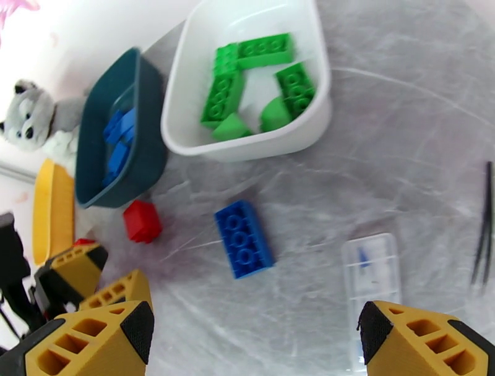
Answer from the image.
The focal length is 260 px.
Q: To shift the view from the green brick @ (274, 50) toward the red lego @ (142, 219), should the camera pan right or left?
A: left
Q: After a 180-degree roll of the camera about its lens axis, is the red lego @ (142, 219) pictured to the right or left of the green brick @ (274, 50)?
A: right
